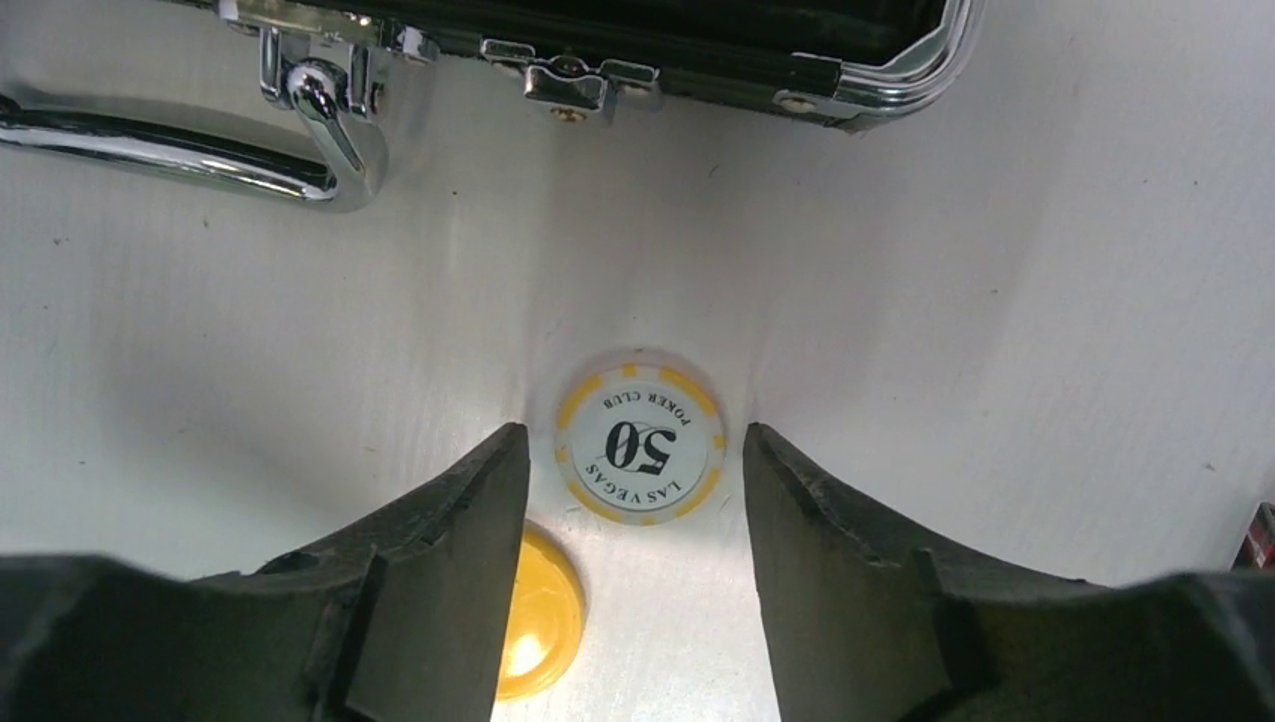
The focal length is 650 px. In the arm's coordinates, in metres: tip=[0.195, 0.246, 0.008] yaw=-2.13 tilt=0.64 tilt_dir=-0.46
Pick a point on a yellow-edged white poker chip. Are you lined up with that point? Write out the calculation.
Yellow-edged white poker chip: pixel (639, 439)
Spot straight below the gripper: (637, 429)
Offset right in the image ≈ 0.001 m
Offset up in the image ≈ -0.003 m
Image right, in the arm's axes = (cos(yaw), sin(yaw)) = (cos(-2.13), sin(-2.13)) = (-0.531, -0.848)
Image up, in the arm's axes = (-sin(yaw), cos(yaw)) = (0.848, -0.531)
Move = offset right × image right + offset up × image up = 0.001 × (-0.531, -0.848) + (-0.003) × (0.848, -0.531) = (-0.003, 0.001) m
Target = tip + move = (0.195, 0.246) + (-0.003, 0.001) = (0.192, 0.247) m
Distance to move = √((-0.003)² + 0.001²) = 0.003 m
Lined up (within 0.02 m)? 0.003 < 0.02, so yes
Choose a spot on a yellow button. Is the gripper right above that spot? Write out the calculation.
Yellow button: pixel (546, 609)
Spot straight below the gripper: (637, 429)
Offset right in the image ≈ -0.022 m
Offset up in the image ≈ -0.046 m
Image right, in the arm's axes = (cos(yaw), sin(yaw)) = (cos(-2.13), sin(-2.13)) = (-0.531, -0.848)
Image up, in the arm's axes = (-sin(yaw), cos(yaw)) = (0.848, -0.531)
Move = offset right × image right + offset up × image up = -0.022 × (-0.531, -0.848) + (-0.046) × (0.848, -0.531) = (-0.027, 0.043) m
Target = tip + move = (0.195, 0.246) + (-0.027, 0.043) = (0.168, 0.289) m
Distance to move = √((-0.027)² + 0.043²) = 0.051 m
Lined up (within 0.02 m)? 0.051 ≥ 0.02, so no
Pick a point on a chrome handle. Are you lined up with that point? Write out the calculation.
Chrome handle: pixel (179, 154)
Spot straight below the gripper: (637, 429)
Offset right in the image ≈ -0.096 m
Offset up in the image ≈ 0.061 m
Image right, in the arm's axes = (cos(yaw), sin(yaw)) = (cos(-2.13), sin(-2.13)) = (-0.531, -0.848)
Image up, in the arm's axes = (-sin(yaw), cos(yaw)) = (0.848, -0.531)
Move = offset right × image right + offset up × image up = -0.096 × (-0.531, -0.848) + 0.061 × (0.848, -0.531) = (0.103, 0.049) m
Target = tip + move = (0.195, 0.246) + (0.103, 0.049) = (0.298, 0.295) m
Distance to move = √(0.103² + 0.049²) = 0.114 m
Lined up (within 0.02 m)? 0.114 ≥ 0.02, so no
